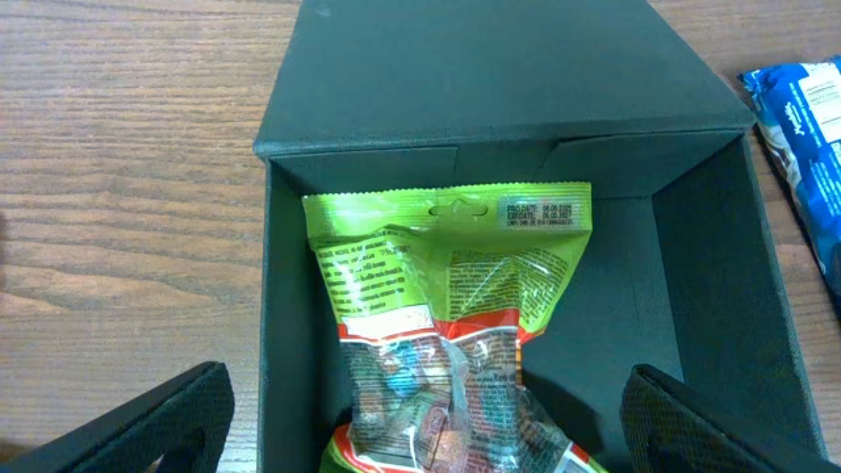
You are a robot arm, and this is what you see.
**Question:** Tell me the x, y, z offset in cm from the gripper's fingertips to the green packet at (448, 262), along camera axes x right, y down, z forward.
**Answer:** (1.2, -2.2, 10.1)

**Question:** Could you work out the 3D offset from the gripper's fingertips to the lid? Three numbers please, in cm, along the camera axes: x right, y down, z forward.
**Answer:** (-0.4, -11.0, 10.3)

